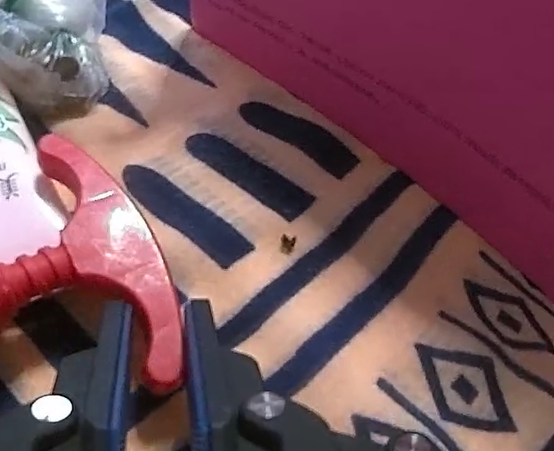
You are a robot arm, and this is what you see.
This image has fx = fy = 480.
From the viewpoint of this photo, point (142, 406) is 120 millimetres away.
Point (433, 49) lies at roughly 142 millimetres from the camera.
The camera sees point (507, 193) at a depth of 152 millimetres.
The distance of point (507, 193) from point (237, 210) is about 95 millimetres.
